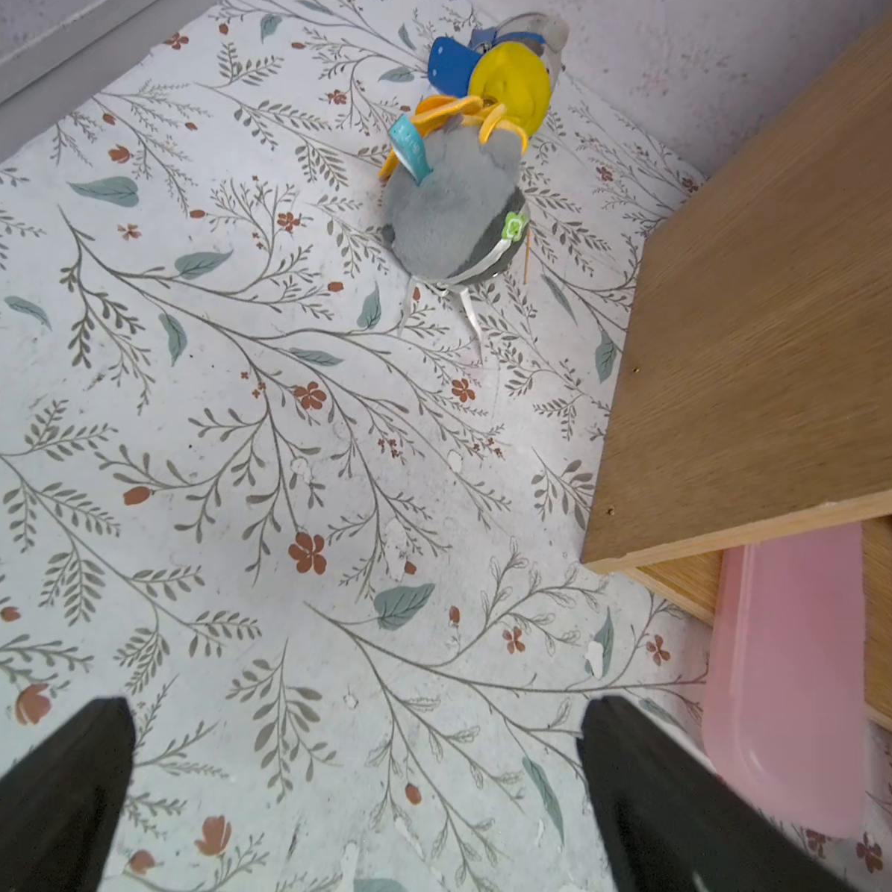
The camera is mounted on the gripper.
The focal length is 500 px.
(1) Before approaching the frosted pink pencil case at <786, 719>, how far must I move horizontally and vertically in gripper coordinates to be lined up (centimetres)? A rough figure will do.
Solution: 20 right, 13 down
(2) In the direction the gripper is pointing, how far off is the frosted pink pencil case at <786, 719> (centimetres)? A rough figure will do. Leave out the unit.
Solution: 10
